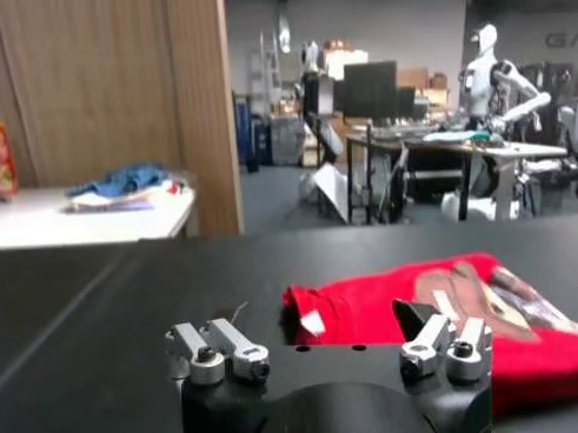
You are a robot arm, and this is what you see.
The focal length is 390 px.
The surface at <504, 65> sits 254.5 cm from the camera.
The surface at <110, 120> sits 137.6 cm from the camera.
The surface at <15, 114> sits 129.9 cm from the camera.
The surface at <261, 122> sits 646.6 cm from the camera.
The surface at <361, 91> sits 227.7 cm from the camera.
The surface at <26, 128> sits 131.5 cm from the camera.
